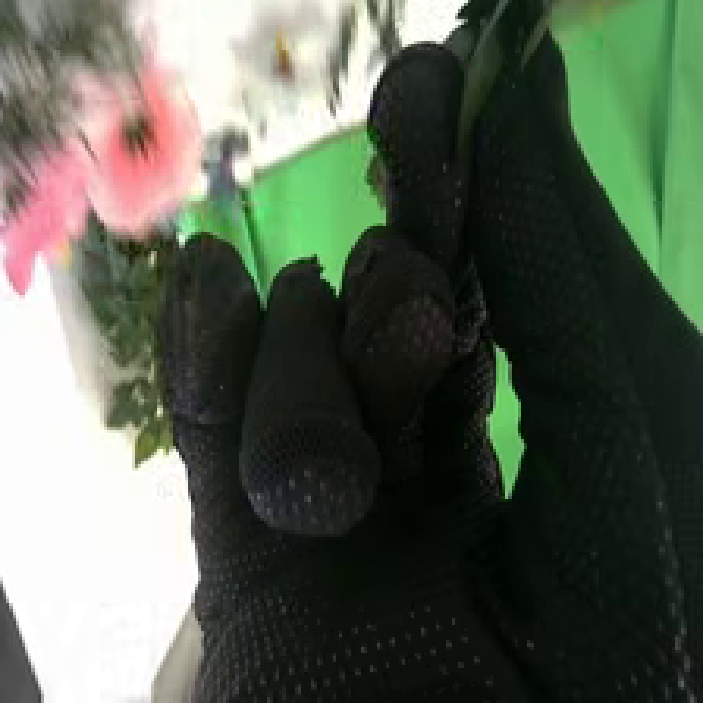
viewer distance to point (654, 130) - 107.3 centimeters.
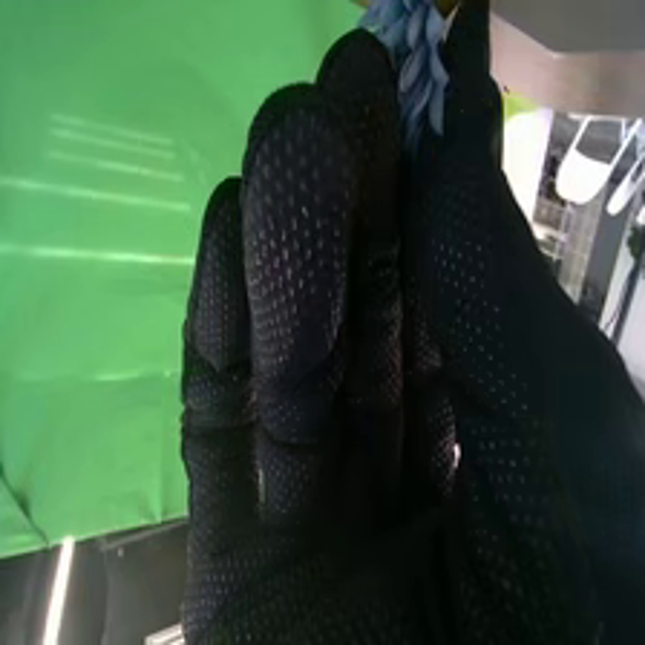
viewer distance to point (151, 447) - 112.6 centimeters.
